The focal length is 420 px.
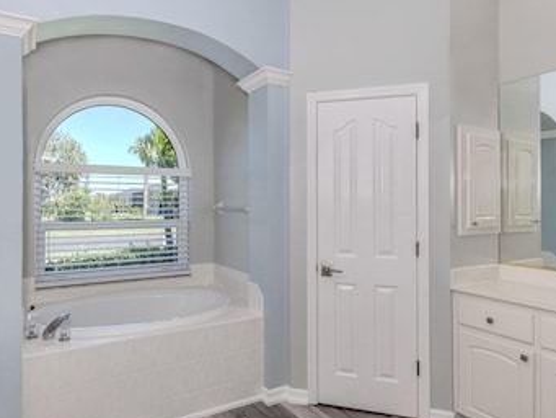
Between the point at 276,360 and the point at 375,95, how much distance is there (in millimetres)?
1847

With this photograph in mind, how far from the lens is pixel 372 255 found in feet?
9.03

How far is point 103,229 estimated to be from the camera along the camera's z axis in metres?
3.55

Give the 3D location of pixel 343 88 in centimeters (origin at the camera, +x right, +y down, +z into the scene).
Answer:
(40, -77, 284)

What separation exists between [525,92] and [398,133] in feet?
2.83

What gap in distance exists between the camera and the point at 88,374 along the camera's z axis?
211 cm

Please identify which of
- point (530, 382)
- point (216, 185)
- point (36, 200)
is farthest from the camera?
point (216, 185)

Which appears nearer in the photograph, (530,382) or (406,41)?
(530,382)

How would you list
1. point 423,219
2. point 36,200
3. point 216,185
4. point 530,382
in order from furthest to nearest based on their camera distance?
point 216,185 > point 36,200 > point 423,219 > point 530,382

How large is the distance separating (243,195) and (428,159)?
160 centimetres

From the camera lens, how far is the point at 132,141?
12.3ft

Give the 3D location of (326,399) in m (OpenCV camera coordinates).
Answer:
(0.31, 1.27, 2.78)

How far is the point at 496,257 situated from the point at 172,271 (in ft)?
8.68

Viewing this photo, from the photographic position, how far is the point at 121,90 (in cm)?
365

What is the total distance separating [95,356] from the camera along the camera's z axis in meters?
2.13

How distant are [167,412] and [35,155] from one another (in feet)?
7.41

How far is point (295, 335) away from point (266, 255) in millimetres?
594

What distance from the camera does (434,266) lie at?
2.67 metres

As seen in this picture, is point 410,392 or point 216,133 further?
point 216,133

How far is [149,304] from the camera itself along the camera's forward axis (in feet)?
11.7

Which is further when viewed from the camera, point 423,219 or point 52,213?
point 52,213

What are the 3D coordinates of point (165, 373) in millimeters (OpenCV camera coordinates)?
(-685, 986, 2387)

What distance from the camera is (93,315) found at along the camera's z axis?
10.7 ft
